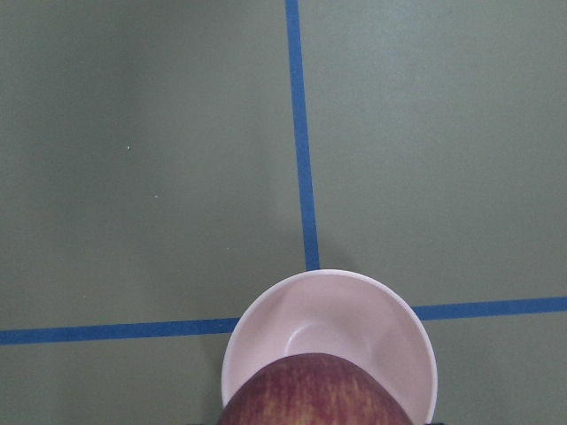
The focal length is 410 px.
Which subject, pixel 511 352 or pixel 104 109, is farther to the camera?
pixel 104 109

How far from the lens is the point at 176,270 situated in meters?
0.295

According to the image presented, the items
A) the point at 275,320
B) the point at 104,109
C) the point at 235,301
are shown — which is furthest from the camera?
the point at 104,109

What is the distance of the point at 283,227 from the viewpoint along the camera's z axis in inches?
11.79

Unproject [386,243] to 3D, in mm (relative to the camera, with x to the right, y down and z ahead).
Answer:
(75, 21, 298)

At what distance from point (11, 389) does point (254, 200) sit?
213 mm

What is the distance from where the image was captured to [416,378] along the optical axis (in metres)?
0.245

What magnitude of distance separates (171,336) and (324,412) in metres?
0.159

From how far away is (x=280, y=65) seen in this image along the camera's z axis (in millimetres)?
317

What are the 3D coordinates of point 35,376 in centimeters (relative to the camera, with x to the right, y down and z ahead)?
(-17.2, 11.3, 28.4)

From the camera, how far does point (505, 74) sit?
12.47 inches

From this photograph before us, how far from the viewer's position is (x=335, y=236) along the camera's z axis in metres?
0.299

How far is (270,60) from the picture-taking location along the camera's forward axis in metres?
0.318

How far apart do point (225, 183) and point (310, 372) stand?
16.4cm

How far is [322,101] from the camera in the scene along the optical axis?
31.4cm

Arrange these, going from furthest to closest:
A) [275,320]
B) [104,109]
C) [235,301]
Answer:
[104,109], [235,301], [275,320]

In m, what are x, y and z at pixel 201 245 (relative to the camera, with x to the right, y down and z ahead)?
(-0.059, 0.023, 0.298)

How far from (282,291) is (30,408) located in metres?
0.196

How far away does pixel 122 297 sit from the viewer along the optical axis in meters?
0.292

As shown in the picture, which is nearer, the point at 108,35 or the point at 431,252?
the point at 431,252

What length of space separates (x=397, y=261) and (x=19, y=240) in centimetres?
27.4

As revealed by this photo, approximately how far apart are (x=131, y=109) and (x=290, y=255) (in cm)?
16.3
